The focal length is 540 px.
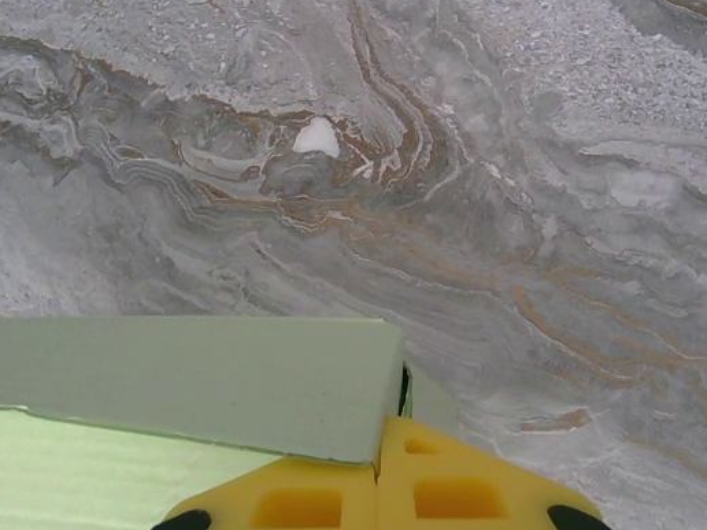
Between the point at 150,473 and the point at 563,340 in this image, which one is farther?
the point at 563,340

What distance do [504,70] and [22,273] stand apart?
241 millimetres

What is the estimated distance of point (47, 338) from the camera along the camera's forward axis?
0.12 m

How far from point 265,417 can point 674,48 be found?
0.21m

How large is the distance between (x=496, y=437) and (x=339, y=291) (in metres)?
0.08

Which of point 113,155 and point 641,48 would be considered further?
point 113,155

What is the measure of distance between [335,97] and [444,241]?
0.271 ft

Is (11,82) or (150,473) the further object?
(11,82)

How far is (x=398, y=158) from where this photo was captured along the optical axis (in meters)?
0.22

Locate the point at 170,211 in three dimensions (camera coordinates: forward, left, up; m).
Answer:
(0.246, 0.083, 0.024)

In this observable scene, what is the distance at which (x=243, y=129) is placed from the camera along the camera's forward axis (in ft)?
0.80

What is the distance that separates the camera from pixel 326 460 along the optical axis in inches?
3.03

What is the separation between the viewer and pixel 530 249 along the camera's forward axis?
20.2 cm

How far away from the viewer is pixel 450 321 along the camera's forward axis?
0.672 feet

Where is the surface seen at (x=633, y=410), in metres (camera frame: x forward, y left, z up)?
(0.183, -0.097, -0.050)

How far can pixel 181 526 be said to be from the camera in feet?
0.21

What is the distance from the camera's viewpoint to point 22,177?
27.1cm

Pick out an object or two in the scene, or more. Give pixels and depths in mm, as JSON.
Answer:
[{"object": "paper box", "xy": [165, 384], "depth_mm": 98}]
